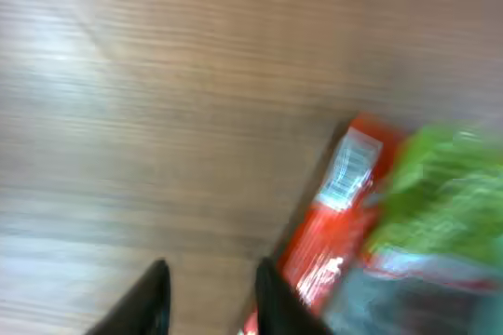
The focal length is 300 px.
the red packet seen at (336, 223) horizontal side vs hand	right
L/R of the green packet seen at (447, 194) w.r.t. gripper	right
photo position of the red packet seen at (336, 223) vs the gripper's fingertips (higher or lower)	higher
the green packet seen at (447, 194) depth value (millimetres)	121
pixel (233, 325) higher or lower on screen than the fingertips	lower
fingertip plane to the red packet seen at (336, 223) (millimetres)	46
